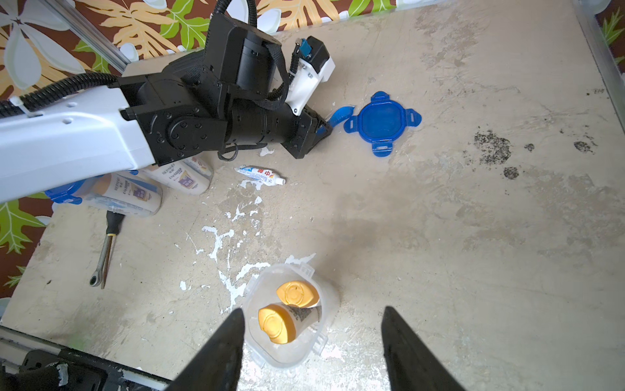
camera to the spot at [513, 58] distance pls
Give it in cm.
Depth: 37.9 centimeters.
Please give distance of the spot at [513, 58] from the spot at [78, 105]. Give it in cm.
Estimated: 59.8 centimeters.
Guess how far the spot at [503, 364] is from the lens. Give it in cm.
The depth is 25.4 centimeters.
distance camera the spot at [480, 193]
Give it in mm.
I'd say 320 millimeters.
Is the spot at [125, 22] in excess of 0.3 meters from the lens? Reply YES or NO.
YES
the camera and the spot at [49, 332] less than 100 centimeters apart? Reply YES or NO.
YES
